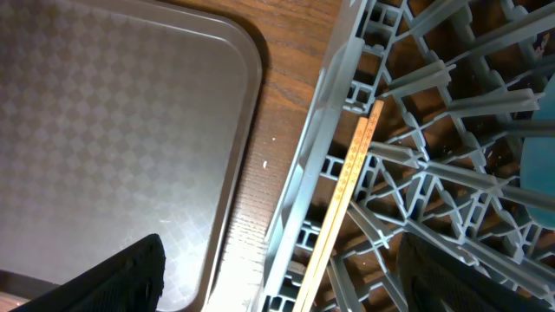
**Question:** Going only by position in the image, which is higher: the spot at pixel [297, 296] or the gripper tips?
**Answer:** The gripper tips

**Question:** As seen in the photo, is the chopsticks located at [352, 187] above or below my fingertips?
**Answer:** Above

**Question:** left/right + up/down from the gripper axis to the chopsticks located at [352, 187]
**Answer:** Right: 6.4 cm; down: 5.2 cm

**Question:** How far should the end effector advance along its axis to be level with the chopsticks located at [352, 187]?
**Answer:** 13.3 cm

